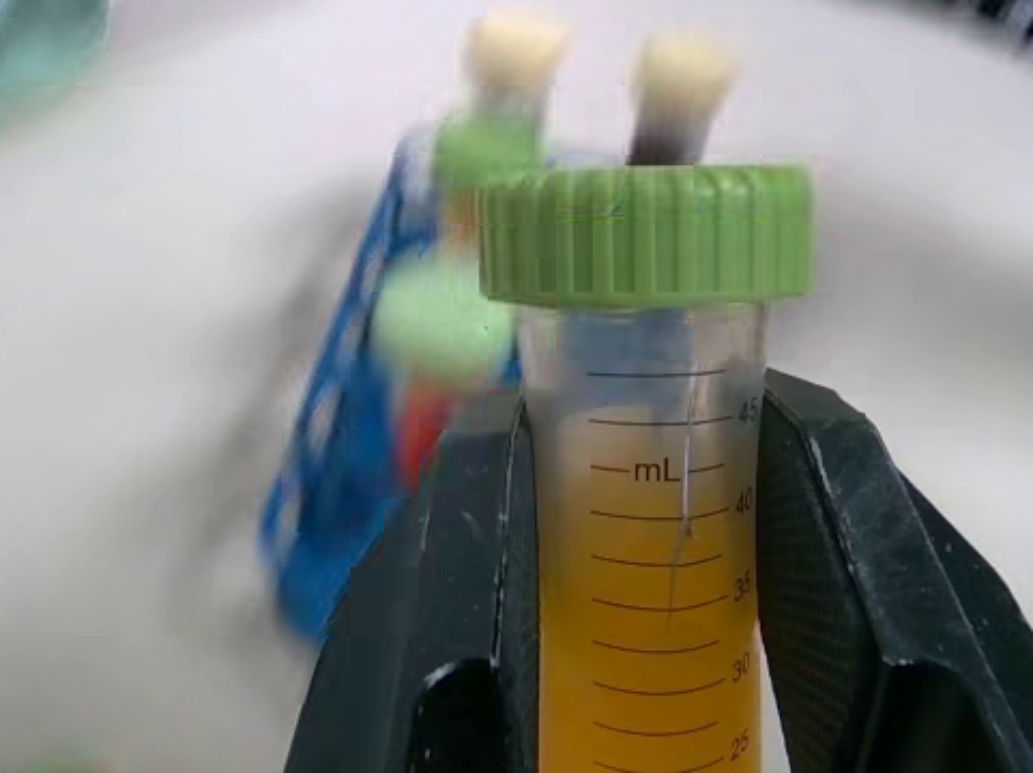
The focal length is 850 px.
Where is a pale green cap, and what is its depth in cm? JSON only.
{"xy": [649, 235], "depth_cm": 7.2}
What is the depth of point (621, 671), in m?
0.086
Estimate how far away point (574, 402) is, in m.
0.083
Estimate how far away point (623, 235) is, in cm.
7.3
